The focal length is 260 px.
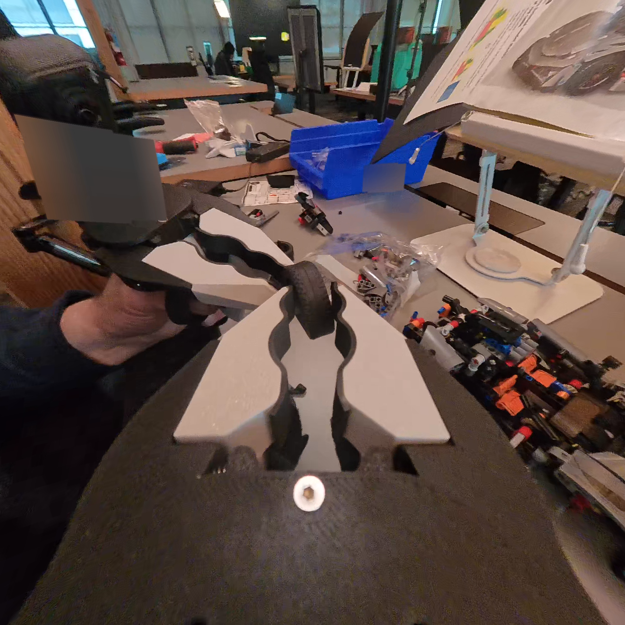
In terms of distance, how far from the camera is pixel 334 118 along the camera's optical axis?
3899 mm

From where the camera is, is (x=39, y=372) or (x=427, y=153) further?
(x=427, y=153)

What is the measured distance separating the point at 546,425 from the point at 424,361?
190mm

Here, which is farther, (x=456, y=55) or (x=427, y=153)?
(x=427, y=153)

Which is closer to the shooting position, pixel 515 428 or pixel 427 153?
pixel 515 428

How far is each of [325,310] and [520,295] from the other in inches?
13.72

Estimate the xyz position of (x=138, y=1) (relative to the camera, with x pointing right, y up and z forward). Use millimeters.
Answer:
(-3130, 5612, 4727)

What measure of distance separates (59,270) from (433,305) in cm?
73.5

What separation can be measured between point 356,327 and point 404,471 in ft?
0.161

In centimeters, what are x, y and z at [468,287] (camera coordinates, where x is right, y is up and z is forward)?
(21.7, 3.5, 36.4)

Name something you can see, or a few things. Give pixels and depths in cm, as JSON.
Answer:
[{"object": "table", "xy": [406, 216], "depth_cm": 52.6}, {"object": "half-built lego car", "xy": [500, 345], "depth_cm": 22.8}]

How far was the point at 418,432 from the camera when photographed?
0.064m

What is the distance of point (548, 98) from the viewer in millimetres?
264

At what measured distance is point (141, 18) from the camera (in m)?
4.851

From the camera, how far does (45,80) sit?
119 millimetres

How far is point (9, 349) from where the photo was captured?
247 millimetres

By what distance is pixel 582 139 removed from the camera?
9.12 inches

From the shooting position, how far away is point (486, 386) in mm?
233
